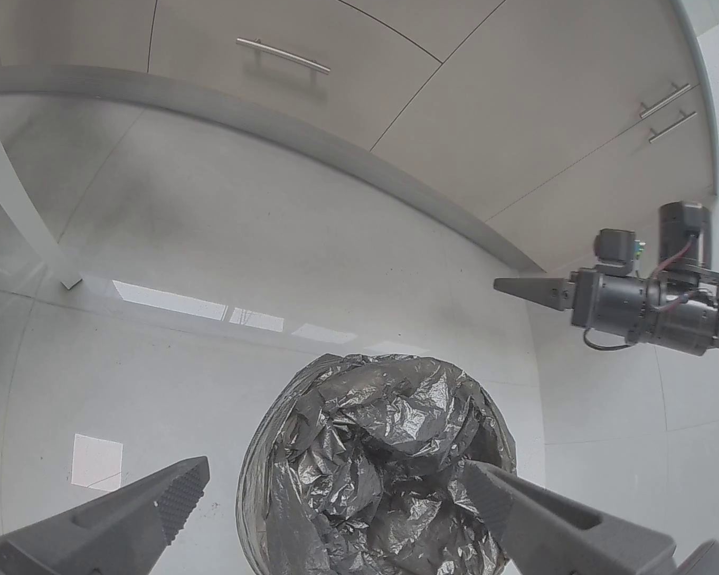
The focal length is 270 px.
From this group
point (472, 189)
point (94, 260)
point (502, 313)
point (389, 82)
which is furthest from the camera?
point (502, 313)

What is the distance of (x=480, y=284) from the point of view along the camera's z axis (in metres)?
0.816

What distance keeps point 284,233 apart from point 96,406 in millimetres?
404

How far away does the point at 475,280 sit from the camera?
2.653ft

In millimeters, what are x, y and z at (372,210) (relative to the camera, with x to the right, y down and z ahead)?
(33, -187, 663)

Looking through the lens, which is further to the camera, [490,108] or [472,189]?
[472,189]

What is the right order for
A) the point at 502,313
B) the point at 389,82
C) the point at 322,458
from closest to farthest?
the point at 322,458, the point at 389,82, the point at 502,313

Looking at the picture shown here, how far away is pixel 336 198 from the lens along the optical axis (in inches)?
24.04

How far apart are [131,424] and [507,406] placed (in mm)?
838

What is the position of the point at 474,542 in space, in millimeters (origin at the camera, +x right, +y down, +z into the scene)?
(113, 223, 173)

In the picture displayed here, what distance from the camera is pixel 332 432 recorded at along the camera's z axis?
0.138 metres

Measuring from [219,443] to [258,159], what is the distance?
537 millimetres

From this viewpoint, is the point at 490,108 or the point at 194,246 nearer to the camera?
the point at 194,246

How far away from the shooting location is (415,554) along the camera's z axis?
18.3cm

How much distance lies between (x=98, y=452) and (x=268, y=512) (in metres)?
0.290

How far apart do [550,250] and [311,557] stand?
101.8 cm

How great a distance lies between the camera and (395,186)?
2.320 feet

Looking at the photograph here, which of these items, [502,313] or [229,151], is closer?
[229,151]

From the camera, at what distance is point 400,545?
7.85 inches

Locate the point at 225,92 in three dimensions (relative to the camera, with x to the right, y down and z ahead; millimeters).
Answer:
(-232, -369, 419)

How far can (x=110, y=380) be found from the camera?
24.6 centimetres

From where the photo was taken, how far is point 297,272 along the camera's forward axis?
0.472 meters

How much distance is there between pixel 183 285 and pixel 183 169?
242 millimetres
